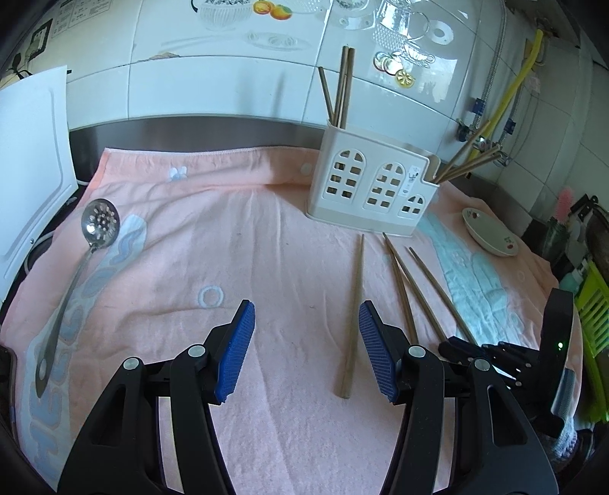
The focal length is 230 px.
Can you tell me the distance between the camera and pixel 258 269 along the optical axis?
255 mm

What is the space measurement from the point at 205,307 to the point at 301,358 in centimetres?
10.1

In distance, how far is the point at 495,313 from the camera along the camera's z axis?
279 millimetres

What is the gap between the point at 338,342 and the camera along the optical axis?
20.8cm

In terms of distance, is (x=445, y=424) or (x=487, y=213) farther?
(x=487, y=213)

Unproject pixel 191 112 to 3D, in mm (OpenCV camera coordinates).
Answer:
(-199, -231, 320)

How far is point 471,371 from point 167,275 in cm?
25.7

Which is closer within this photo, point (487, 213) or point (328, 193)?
point (328, 193)

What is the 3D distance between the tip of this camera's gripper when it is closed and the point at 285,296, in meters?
0.108

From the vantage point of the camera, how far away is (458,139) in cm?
44.6

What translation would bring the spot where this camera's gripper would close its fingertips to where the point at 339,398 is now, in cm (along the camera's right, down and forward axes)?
(2.7, 9.3, 3.5)

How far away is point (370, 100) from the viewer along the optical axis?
369 mm

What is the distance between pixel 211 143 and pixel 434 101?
0.456m

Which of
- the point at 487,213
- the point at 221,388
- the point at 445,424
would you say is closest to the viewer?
the point at 221,388

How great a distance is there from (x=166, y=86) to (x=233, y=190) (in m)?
0.231

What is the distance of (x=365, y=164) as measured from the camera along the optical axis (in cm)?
29.3

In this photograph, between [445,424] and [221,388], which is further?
[445,424]

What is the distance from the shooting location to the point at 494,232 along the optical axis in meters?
0.479

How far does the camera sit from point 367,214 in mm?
345

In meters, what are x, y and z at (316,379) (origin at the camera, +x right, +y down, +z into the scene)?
(0.008, 0.113, 0.176)

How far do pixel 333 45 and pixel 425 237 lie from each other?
1.260 ft

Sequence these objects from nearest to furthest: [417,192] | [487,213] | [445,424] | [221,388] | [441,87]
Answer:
1. [221,388]
2. [445,424]
3. [417,192]
4. [441,87]
5. [487,213]

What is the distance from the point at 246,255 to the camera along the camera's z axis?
10.47 inches

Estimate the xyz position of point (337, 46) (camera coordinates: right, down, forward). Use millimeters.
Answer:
(52, -340, 288)

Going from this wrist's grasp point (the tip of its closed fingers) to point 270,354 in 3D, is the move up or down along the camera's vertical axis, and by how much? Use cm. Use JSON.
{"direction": "down", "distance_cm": 5.8}

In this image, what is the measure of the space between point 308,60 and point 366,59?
0.105 metres

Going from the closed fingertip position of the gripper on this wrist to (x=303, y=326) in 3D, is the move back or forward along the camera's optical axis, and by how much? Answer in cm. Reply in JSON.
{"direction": "forward", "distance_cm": 8.4}
